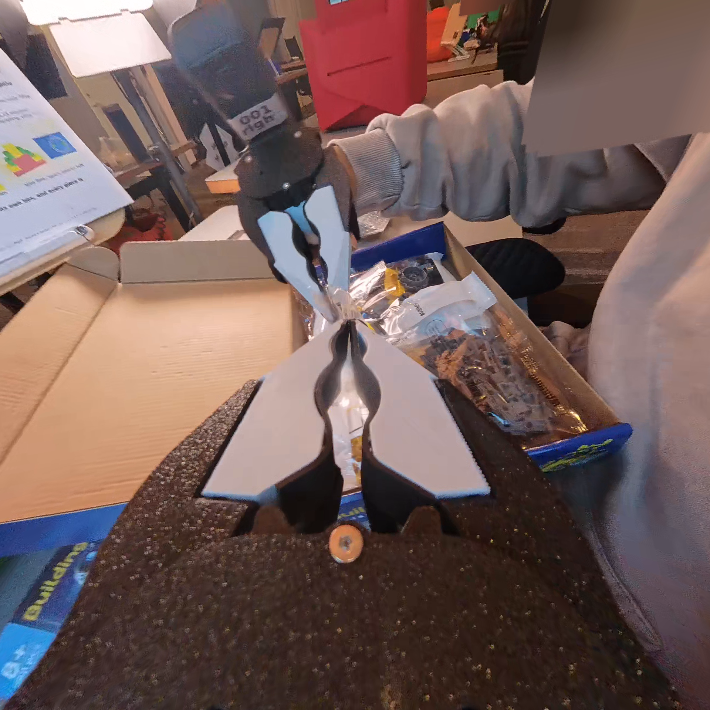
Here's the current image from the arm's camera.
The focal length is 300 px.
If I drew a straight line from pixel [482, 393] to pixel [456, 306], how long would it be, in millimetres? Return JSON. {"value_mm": 111}
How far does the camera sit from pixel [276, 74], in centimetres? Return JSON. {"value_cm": 280.6}
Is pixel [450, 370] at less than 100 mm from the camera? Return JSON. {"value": false}
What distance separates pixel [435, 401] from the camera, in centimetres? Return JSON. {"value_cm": 8.9}
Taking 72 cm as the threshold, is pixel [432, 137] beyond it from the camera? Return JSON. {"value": false}
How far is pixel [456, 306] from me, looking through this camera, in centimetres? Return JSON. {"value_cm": 31.5}
